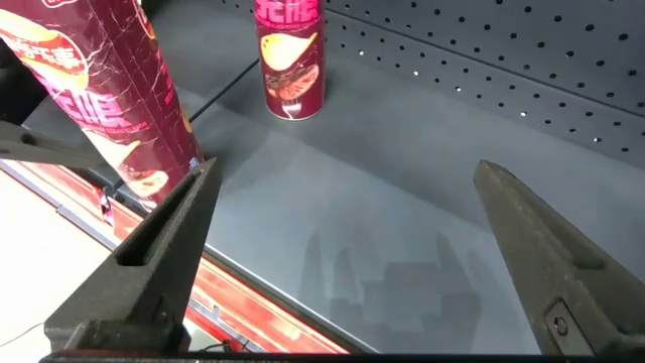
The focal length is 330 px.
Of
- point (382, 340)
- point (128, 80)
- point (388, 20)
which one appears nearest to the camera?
point (128, 80)

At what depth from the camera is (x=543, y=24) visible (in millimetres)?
285

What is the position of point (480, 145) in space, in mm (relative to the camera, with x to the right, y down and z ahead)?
(161, -40, 334)

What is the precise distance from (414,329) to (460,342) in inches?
1.25

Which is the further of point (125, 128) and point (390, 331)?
point (390, 331)

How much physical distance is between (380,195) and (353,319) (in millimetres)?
109

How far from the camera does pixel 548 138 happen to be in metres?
0.343

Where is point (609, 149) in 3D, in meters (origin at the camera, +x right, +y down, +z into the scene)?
(0.285, -0.036, 0.327)

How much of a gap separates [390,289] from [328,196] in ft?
0.308

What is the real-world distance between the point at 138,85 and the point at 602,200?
0.380m

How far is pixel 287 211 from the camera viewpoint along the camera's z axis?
285mm

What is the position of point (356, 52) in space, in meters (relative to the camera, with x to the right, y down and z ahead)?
(0.042, -0.158, 0.394)

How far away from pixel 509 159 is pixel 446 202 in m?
0.089

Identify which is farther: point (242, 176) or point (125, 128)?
point (242, 176)

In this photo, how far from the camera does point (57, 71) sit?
149 millimetres

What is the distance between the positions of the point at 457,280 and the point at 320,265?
0.345 feet

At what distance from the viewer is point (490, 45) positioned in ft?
1.049

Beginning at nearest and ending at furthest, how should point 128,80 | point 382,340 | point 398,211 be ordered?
point 128,80, point 382,340, point 398,211

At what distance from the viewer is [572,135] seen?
0.335 m

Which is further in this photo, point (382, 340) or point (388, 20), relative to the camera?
point (388, 20)

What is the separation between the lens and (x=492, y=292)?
25.2 centimetres

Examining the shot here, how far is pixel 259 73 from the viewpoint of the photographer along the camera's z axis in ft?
1.266

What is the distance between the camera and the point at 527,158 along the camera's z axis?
0.327m
